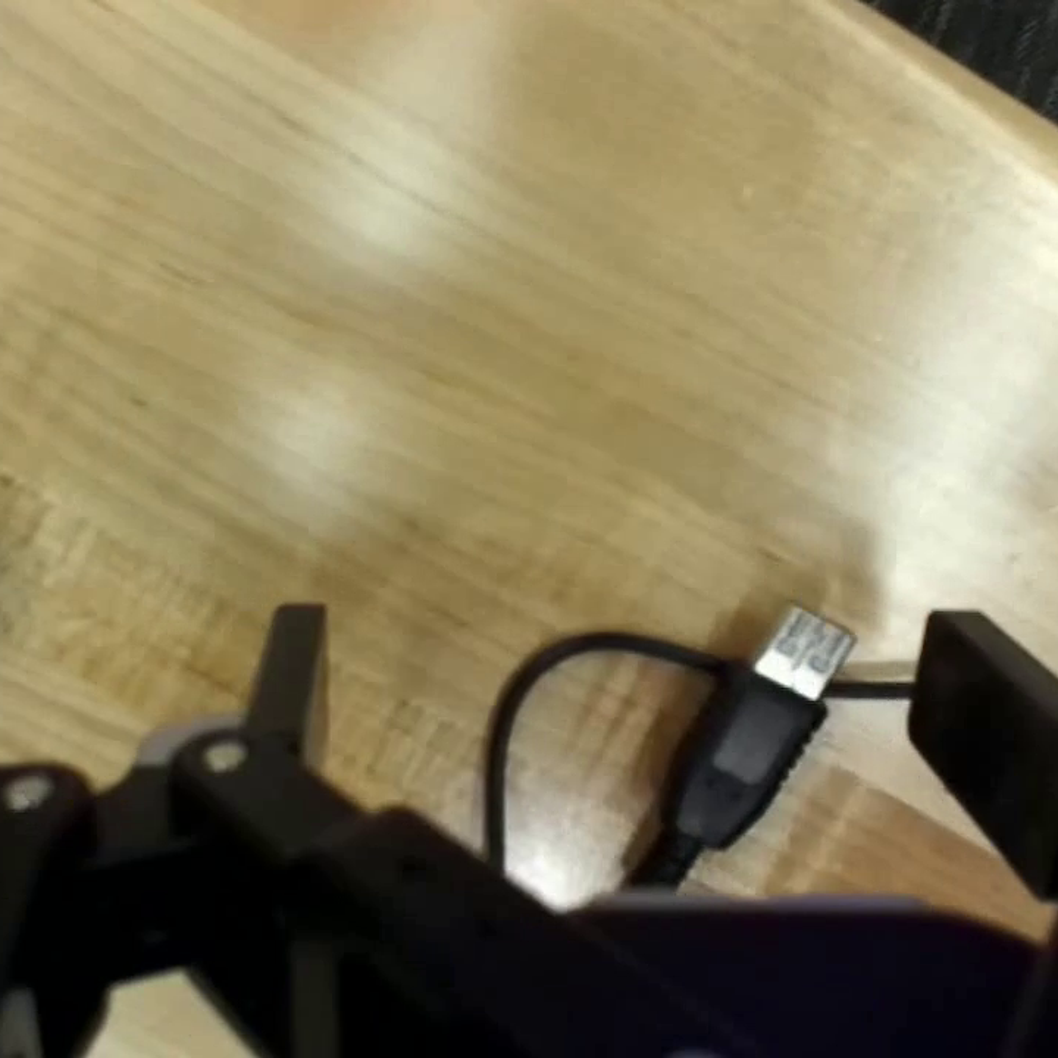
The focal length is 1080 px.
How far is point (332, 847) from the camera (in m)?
0.092
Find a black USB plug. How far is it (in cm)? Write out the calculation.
Location: (761, 714)
Edge pixels: (691, 728), (781, 784)
Apparent size = sqrt((781 - 691)^2 + (784 - 728)^2) = 106 px
Physical size ≈ 1.7 cm
Distance from the camera = focal length * physical size / apparent size = 1080 * 1.7 / 106 = 17.3 cm
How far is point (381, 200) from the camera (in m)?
0.172
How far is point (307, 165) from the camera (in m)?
0.172
